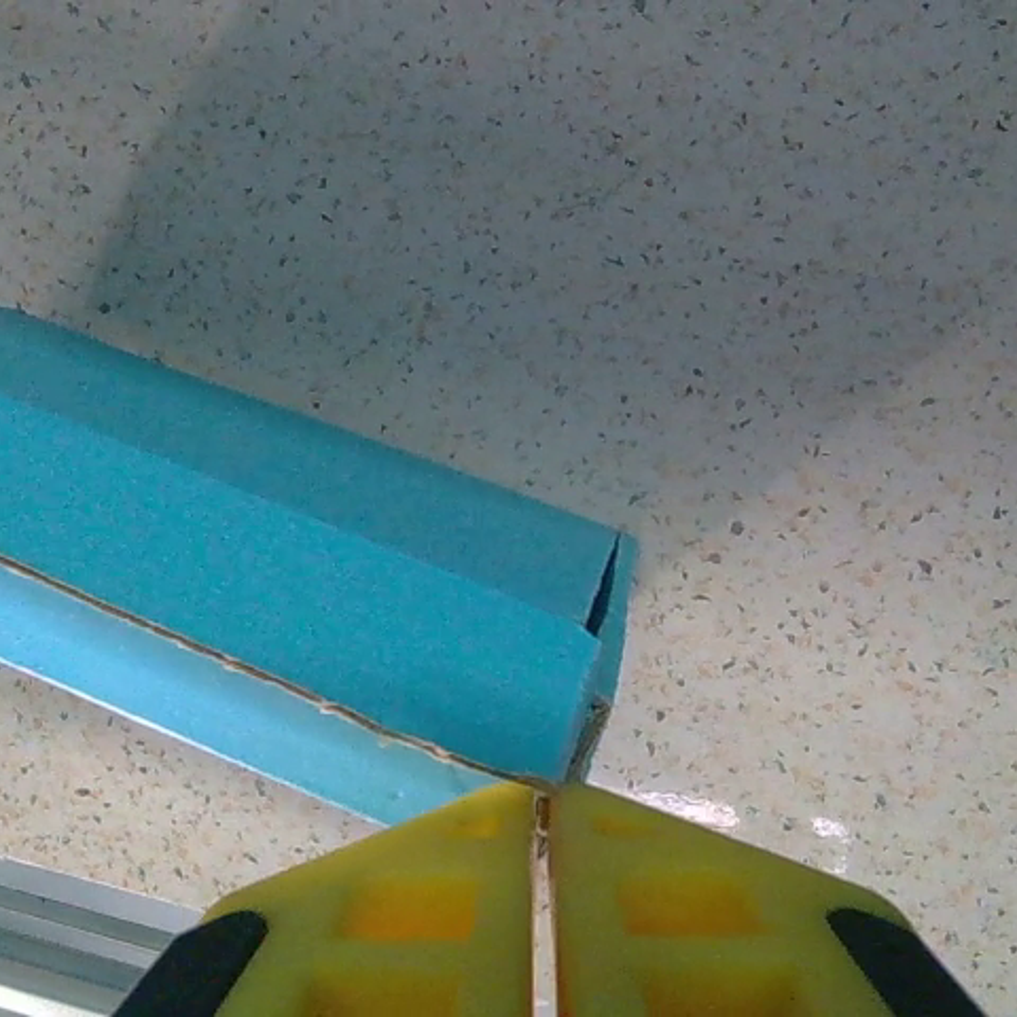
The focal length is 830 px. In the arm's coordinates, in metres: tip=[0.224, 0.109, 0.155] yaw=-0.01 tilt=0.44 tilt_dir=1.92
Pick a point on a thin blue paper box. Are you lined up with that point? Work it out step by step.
Thin blue paper box: pixel (329, 609)
Going straight down, the gripper lands at: (624, 614)
Error right in the image ≈ -0.030 m
Error up in the image ≈ 0.022 m
Image right, in the arm's axes = (cos(yaw), sin(yaw)) = (cos(-0.01), sin(-0.01)) = (1.000, -0.010)
Image up, in the arm's axes = (-sin(yaw), cos(yaw)) = (0.010, 1.000)
Move = error right × image right + error up × image up = -0.030 × (1.000, -0.010) + 0.022 × (0.010, 1.000) = (-0.030, 0.022) m
New position = tip + move = (0.224, 0.109) + (-0.030, 0.022) = (0.194, 0.131) m
Distance to move = √((-0.030)² + 0.022²) = 0.037 m
Lined up (within 0.02 m)? 0.037 ≥ 0.02, so no
